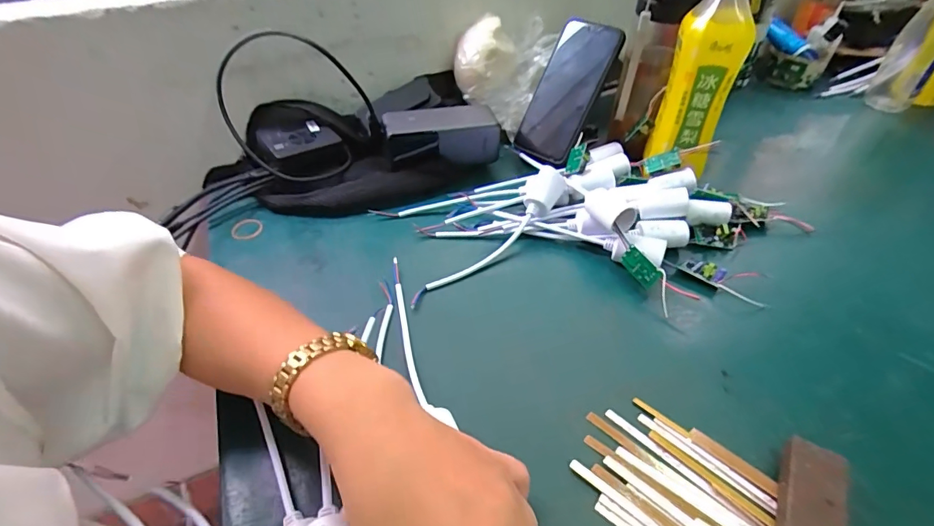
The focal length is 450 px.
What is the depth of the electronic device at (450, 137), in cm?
52.6
